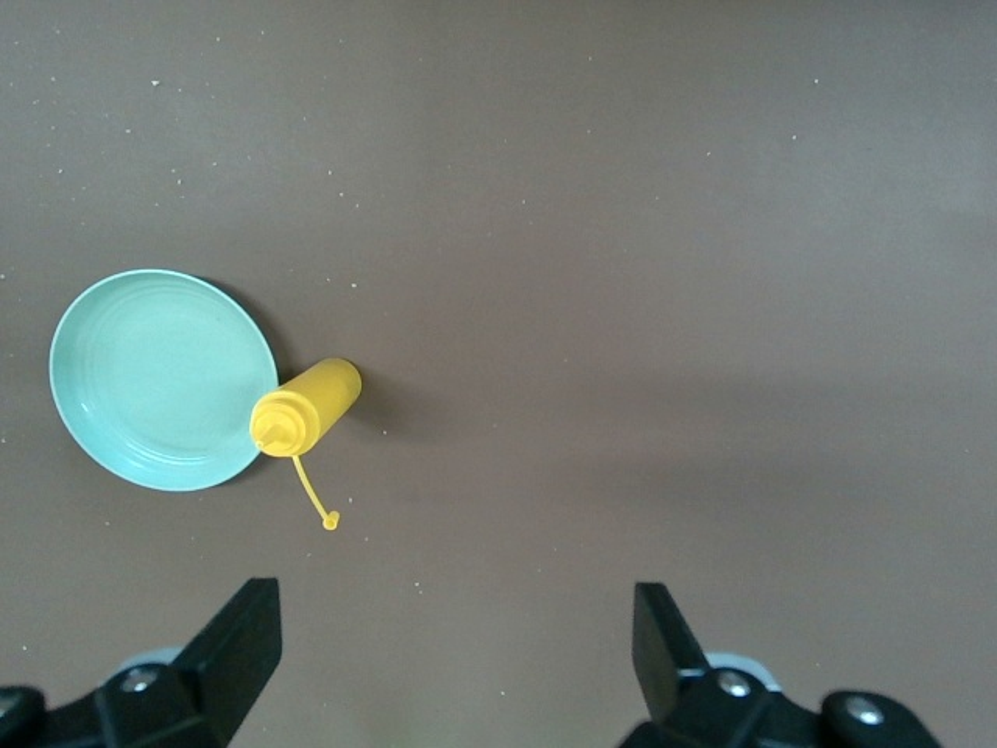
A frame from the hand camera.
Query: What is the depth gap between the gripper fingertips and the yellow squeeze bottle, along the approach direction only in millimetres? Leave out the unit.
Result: 240
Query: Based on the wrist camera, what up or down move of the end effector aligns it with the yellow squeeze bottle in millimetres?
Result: up 5
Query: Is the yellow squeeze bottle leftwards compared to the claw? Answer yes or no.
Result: Yes.
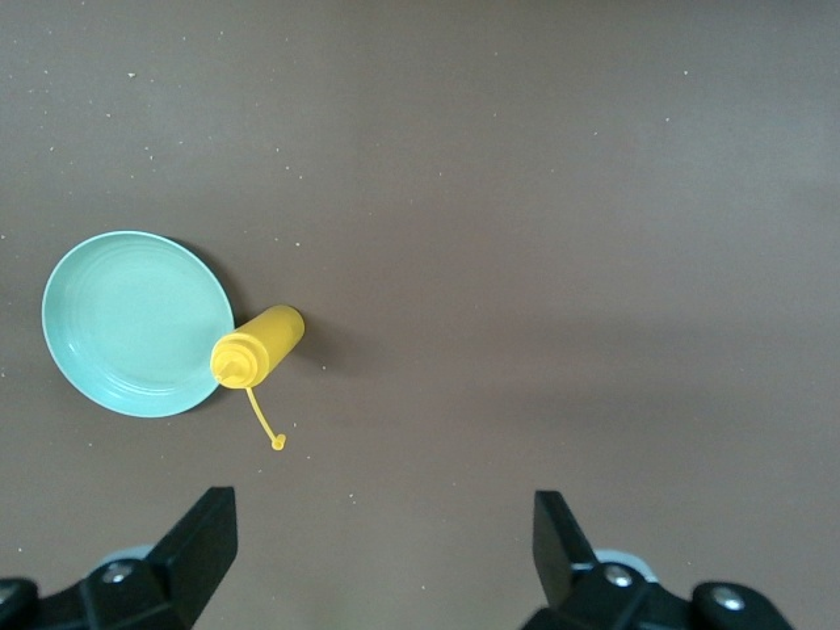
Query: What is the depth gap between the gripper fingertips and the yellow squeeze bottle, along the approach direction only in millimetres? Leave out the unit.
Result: 244
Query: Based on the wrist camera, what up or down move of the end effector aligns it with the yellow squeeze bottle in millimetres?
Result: up 5
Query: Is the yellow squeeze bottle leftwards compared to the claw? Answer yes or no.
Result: Yes.
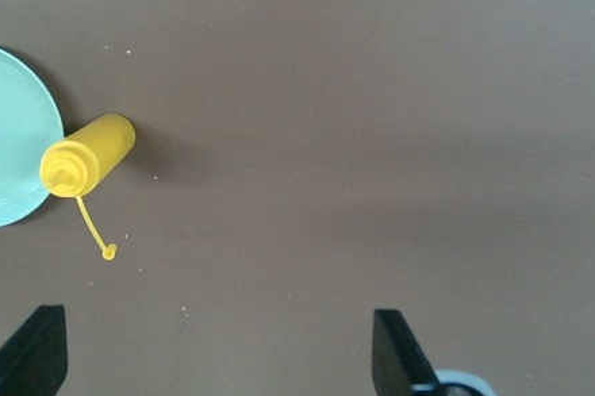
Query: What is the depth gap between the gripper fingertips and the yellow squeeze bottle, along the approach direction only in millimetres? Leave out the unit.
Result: 252
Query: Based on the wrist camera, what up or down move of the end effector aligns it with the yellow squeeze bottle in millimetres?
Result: up 9
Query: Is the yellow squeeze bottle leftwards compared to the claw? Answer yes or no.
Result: Yes.
